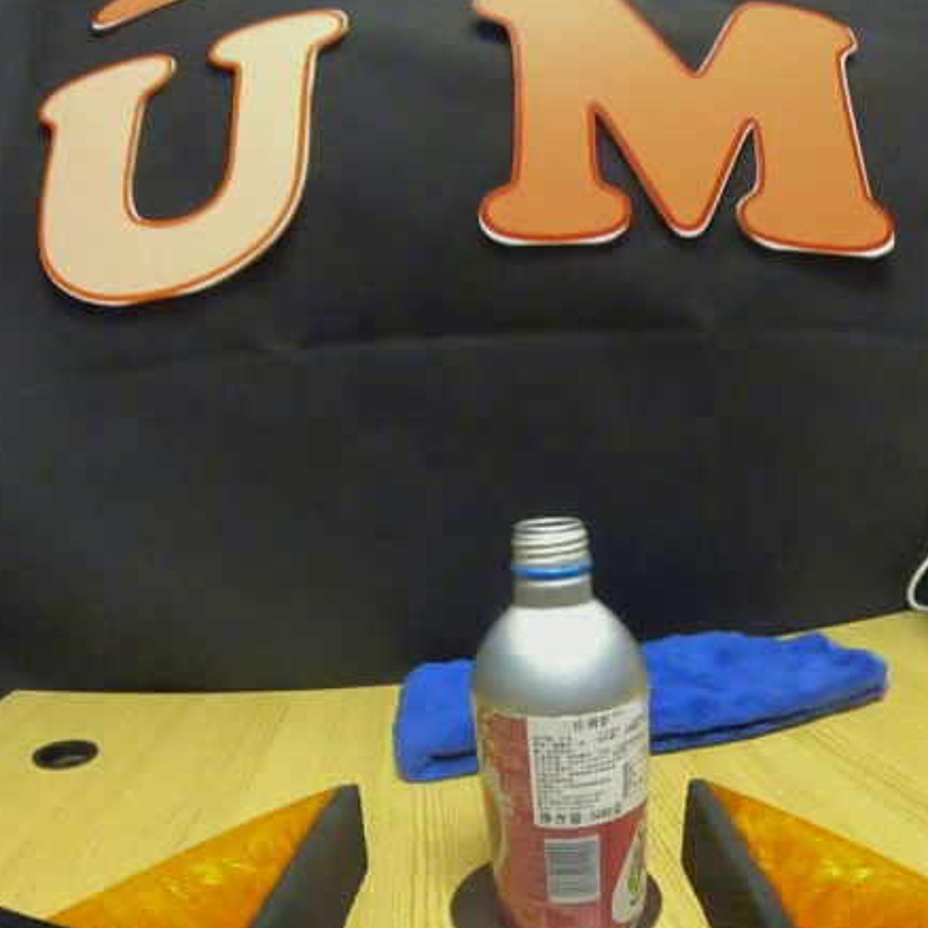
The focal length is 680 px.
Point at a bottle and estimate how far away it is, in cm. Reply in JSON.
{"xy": [562, 689], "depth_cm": 20.1}
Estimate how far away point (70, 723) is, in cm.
44.8
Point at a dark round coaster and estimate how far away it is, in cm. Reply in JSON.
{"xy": [477, 912], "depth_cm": 25.4}
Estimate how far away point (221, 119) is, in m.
0.457
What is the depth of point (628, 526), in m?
0.551
